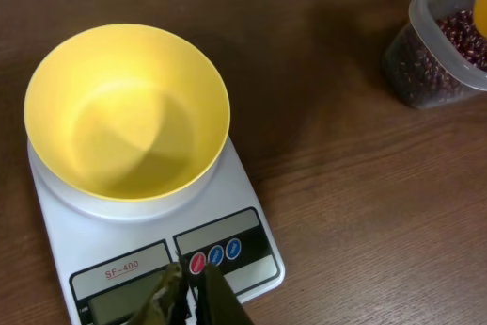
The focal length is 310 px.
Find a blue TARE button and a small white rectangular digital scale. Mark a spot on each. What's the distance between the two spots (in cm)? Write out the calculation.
Blue TARE button: at (232, 248), depth ≈ 22.6 cm
Small white rectangular digital scale: at (114, 255), depth ≈ 20.9 cm
Gap in the image plane ≈ 8.3 cm
Depth gap = 22.6 - 20.9 = 1.7 cm
Distance = √(gap in the image plane² + depth gap²) = √(8.3² + 1.7²) = 8.5 cm
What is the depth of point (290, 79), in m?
0.320
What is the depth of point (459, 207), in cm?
29.7
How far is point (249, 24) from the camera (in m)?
0.339
